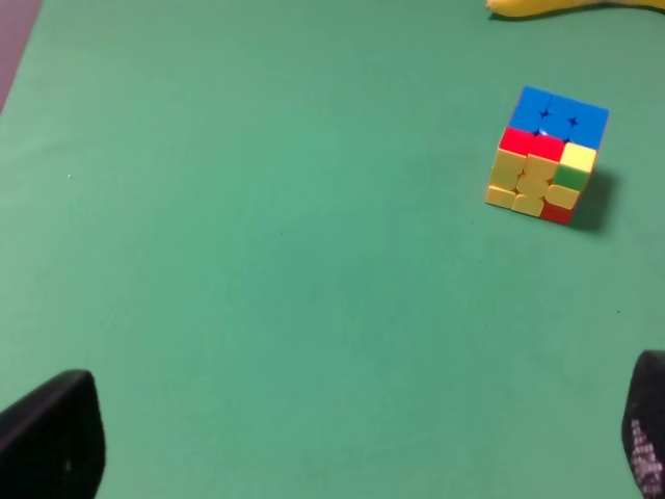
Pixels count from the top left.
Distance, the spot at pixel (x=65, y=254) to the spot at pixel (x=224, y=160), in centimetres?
12.5 centimetres
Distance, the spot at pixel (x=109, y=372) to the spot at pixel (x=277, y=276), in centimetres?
11.5 centimetres
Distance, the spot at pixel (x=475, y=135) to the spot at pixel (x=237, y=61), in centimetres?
20.0 centimetres
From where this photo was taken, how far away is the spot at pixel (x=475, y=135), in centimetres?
46.6 centimetres
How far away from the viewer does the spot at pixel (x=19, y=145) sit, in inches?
18.6 inches
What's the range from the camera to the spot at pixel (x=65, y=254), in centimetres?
42.0 centimetres
